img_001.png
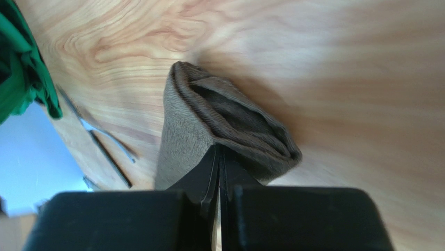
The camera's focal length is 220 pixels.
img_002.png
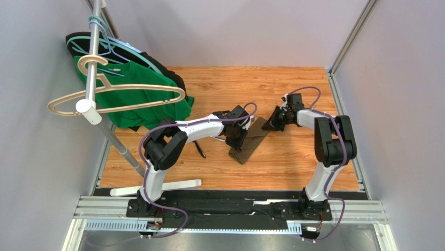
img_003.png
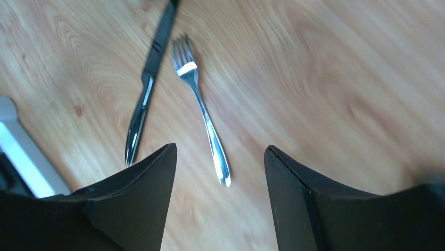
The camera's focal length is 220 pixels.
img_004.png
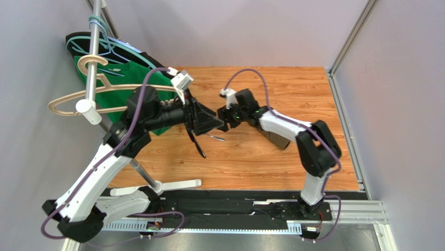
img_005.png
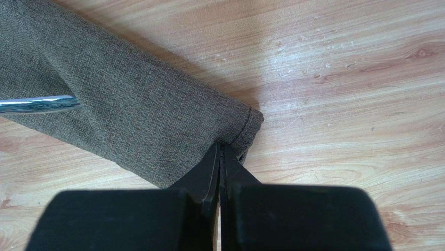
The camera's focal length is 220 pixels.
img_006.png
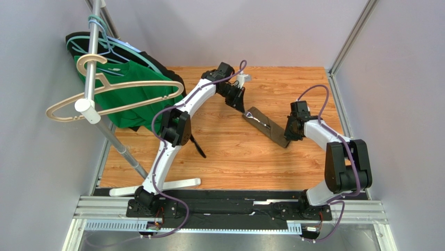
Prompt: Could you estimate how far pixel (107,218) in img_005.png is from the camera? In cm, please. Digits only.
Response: 3

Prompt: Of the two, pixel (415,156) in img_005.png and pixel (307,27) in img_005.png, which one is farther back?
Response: pixel (415,156) in img_005.png

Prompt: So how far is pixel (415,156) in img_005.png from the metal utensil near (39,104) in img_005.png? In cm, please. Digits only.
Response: 26

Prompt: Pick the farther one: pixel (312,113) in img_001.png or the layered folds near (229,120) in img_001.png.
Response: layered folds near (229,120) in img_001.png

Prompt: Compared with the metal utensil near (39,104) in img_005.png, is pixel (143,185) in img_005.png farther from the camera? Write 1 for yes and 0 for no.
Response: 1

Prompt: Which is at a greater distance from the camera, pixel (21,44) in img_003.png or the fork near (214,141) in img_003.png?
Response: pixel (21,44) in img_003.png

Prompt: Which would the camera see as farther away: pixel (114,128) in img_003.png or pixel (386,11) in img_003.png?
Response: pixel (114,128) in img_003.png

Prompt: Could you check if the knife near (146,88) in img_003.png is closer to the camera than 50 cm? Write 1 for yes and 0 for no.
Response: 1

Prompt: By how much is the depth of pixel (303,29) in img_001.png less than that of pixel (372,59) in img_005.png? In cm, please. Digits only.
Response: 5

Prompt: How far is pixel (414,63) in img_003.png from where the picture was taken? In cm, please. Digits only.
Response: 18

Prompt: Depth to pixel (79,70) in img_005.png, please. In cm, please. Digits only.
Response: 14

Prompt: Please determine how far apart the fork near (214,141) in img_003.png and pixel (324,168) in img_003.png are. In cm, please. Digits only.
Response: 11

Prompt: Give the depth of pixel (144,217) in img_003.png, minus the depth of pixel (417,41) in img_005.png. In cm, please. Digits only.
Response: -4

